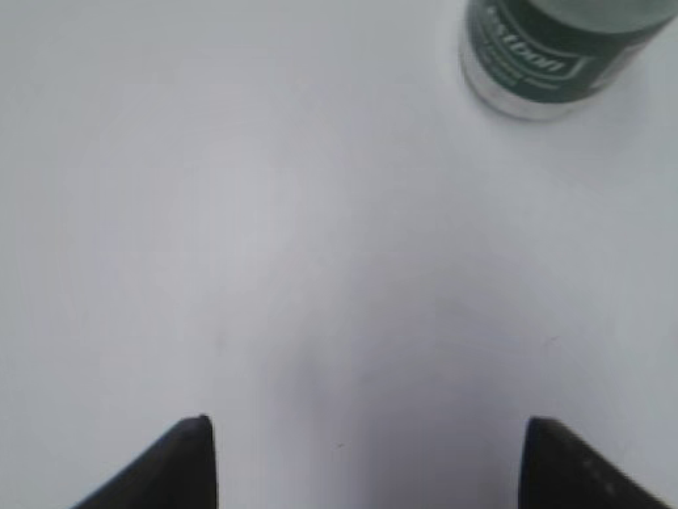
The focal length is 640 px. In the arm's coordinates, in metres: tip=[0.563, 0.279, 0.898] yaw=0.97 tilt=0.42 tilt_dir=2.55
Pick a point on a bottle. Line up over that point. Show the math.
Bottle: pixel (537, 58)
Where the gripper would land: (360, 394)
Error right in the picture ≈ 0.049 m
Error up in the picture ≈ 0.103 m
Picture right, in the arm's axes = (cos(yaw), sin(yaw)) = (cos(0.97), sin(0.97)) = (0.565, 0.825)
Picture up, in the arm's axes = (-sin(yaw), cos(yaw)) = (-0.825, 0.565)
Move = error right × picture right + error up × picture up = 0.049 × (0.565, 0.825) + 0.103 × (-0.825, 0.565) = (-0.057, 0.099) m
Target = tip + move = (0.563, 0.279) + (-0.057, 0.099) = (0.506, 0.378) m
Length of the move = √((-0.057)² + 0.099²) = 0.114 m
Lined up already (within 0.02 m)? 0.114 ≥ 0.02, so no
